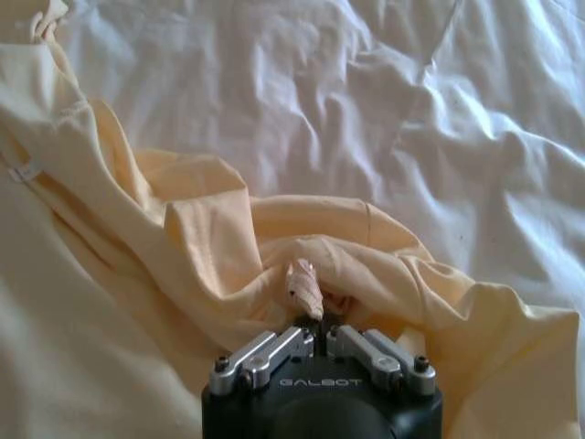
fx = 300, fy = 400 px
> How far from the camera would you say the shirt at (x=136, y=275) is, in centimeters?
About 22.1cm.
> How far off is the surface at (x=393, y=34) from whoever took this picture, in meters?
Close to 0.380m.
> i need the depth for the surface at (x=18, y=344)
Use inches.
The camera is 7.9in from the surface at (x=18, y=344).
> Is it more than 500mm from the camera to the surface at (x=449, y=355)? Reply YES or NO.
NO
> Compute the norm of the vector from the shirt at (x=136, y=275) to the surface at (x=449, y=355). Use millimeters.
Somewhere around 231mm.
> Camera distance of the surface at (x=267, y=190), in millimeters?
275mm, roughly.
